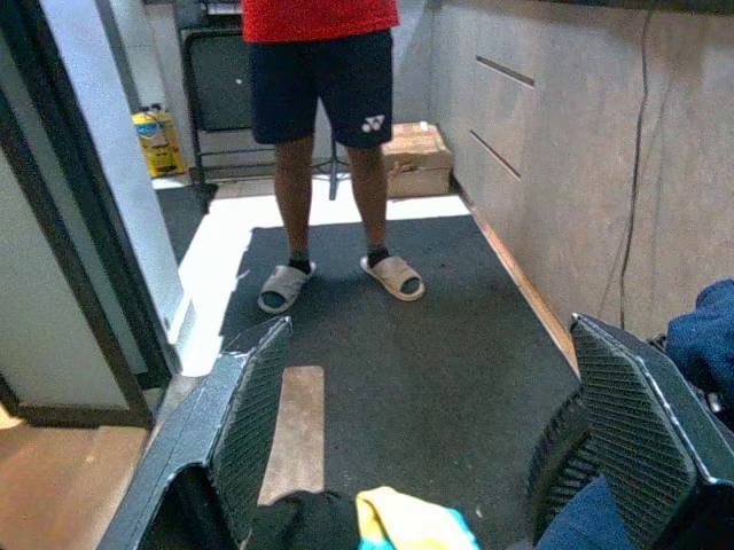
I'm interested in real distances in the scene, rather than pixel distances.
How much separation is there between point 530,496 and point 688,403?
384 mm

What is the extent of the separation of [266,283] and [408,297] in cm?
41.2

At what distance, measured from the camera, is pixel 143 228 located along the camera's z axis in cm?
103.3

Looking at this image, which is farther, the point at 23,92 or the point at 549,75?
the point at 549,75

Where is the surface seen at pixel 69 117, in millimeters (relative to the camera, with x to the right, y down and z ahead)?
(-509, -272, 791)

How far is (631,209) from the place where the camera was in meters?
0.874

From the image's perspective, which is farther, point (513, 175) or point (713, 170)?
point (513, 175)

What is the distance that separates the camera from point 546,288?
4.056ft

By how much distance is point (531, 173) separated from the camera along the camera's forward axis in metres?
1.257

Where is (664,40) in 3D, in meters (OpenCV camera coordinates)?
(0.476, -0.383, 0.754)

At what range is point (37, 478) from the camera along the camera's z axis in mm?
919

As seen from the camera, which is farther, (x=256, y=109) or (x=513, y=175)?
(x=513, y=175)

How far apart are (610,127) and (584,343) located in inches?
37.91

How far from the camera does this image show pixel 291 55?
3.428ft

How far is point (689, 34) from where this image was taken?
0.701m

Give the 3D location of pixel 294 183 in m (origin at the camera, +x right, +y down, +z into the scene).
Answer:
(-0.202, -0.249, 1.249)

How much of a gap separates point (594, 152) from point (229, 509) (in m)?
1.063

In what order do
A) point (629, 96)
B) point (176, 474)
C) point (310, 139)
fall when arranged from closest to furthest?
1. point (176, 474)
2. point (629, 96)
3. point (310, 139)

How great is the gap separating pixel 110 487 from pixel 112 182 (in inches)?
23.14

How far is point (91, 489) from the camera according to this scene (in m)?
0.894

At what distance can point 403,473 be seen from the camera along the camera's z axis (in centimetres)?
89.5

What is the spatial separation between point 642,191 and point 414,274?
65.6cm

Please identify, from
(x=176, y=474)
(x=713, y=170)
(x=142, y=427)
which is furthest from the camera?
(x=142, y=427)
